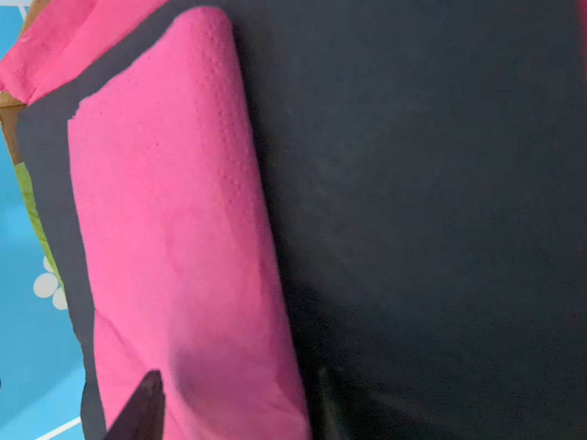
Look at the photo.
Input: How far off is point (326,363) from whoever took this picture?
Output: 88 mm
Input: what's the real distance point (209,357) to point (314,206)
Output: 42 mm
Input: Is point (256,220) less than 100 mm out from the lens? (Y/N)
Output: Y
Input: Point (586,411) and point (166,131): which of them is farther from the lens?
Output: Point (166,131)
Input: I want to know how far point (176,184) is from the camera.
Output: 83 mm
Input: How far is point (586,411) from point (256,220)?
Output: 55 mm
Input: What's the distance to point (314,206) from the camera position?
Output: 76 mm
